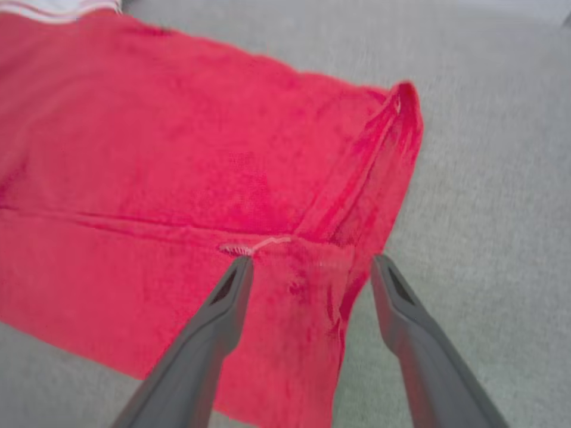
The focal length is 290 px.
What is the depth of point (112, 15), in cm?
24.9
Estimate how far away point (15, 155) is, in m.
0.211
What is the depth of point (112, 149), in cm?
21.0
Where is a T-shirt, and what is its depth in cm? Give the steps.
Pixel: (132, 148)
Endpoints: (96, 361), (188, 35)
Apparent size = sqrt((188 - 96)^2 + (361 - 35)^2) = 339 px
Actual size: about 24.3 cm
Distance = focal length * actual size / apparent size = 290 * 24.3 / 339 = 20.8 cm
